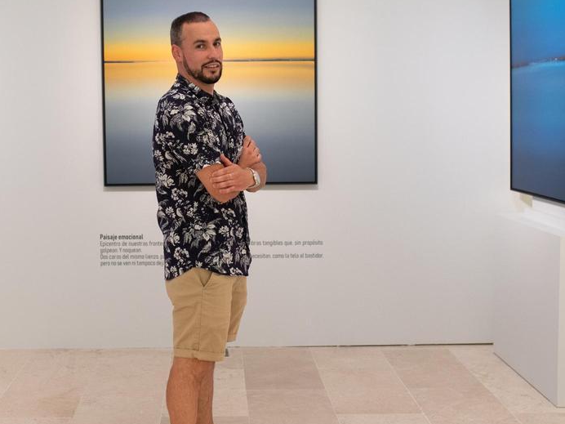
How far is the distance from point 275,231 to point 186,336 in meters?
2.50

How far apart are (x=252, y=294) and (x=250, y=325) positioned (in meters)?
0.21

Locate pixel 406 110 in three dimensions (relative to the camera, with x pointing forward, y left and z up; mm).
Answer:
(6050, -803, 661)

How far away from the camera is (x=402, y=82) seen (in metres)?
6.04

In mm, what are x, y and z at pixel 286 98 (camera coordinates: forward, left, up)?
(5920, -28, 732)

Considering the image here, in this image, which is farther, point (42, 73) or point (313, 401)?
point (42, 73)

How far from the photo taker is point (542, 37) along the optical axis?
528 centimetres

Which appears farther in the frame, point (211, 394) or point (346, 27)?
point (346, 27)

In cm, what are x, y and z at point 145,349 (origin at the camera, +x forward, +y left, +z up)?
(598, 90, -90)

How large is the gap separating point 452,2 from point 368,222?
153 centimetres

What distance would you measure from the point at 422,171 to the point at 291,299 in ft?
3.94

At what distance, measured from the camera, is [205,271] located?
3.57m

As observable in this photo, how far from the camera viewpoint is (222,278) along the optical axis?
3562 millimetres

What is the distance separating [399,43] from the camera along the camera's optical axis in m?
6.02

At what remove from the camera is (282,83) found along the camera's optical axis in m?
5.91

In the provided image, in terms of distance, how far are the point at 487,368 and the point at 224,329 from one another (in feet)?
8.20

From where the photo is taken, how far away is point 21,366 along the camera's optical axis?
5533 millimetres

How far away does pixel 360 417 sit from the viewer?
15.1 feet

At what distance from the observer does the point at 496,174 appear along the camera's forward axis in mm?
6111

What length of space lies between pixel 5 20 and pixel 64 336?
6.91ft

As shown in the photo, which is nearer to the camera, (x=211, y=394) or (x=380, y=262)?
(x=211, y=394)

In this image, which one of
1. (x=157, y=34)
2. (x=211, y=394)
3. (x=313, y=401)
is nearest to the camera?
(x=211, y=394)

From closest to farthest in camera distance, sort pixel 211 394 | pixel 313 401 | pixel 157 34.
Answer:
pixel 211 394
pixel 313 401
pixel 157 34
